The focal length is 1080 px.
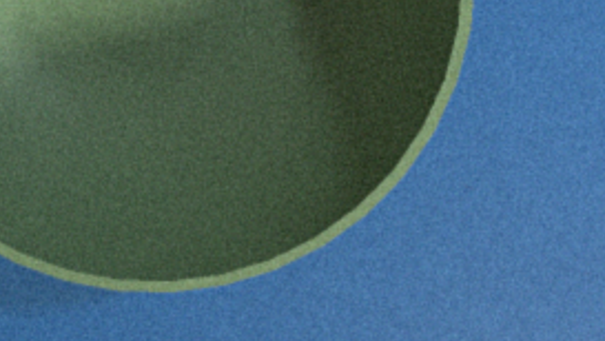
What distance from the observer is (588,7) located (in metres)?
0.301

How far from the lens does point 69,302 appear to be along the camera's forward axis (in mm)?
328

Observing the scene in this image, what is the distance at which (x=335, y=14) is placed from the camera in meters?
0.290

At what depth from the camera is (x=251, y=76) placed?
0.985 feet

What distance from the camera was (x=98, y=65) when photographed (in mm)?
299

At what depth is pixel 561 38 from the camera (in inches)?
11.98

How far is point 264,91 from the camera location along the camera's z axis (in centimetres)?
29.9

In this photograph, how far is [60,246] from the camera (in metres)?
0.278

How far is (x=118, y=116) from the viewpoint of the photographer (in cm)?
30.1
